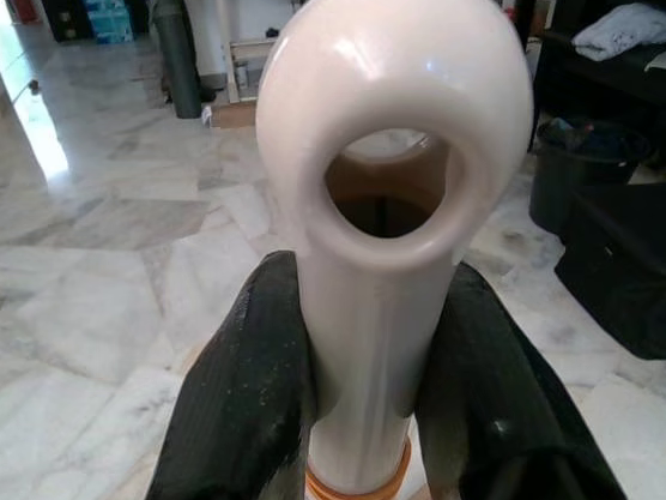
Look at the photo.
The camera is separated from the point at 433,470 by 0.07 meters.
The camera's distance to the point at 504,342 comes out to 0.07 meters.
Of the point at 577,314 and the point at 381,354, the shallower in depth is the point at 381,354.
